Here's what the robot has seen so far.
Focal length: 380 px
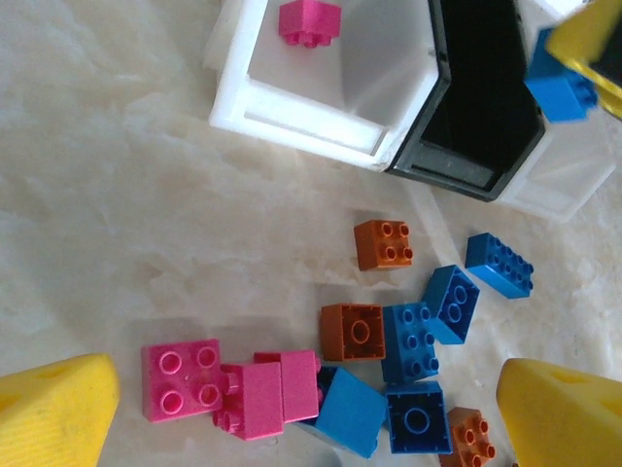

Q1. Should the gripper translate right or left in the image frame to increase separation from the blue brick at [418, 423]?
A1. Left.

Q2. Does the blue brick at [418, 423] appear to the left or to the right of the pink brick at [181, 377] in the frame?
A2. Right.

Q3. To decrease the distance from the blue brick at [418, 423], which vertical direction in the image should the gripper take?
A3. Down.

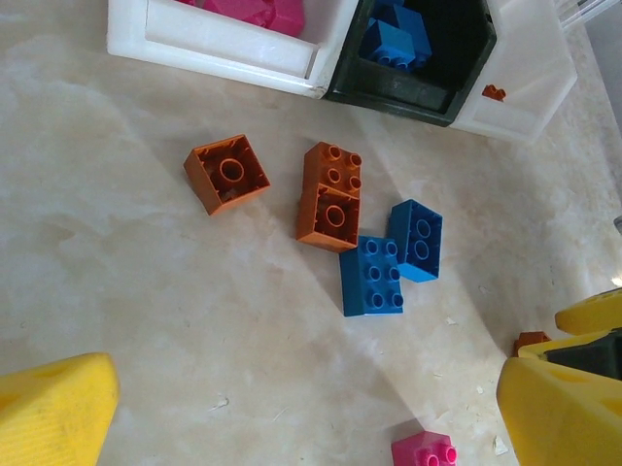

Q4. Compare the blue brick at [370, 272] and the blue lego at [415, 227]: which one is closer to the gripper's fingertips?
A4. The blue brick.

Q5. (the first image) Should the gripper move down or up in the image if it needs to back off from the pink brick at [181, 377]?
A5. Up.

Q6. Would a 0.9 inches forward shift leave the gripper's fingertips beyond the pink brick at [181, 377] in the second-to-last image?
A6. No.

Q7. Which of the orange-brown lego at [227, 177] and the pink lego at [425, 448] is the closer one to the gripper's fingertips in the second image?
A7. The orange-brown lego.

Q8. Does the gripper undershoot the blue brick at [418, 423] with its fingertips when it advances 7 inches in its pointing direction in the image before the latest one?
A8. No.

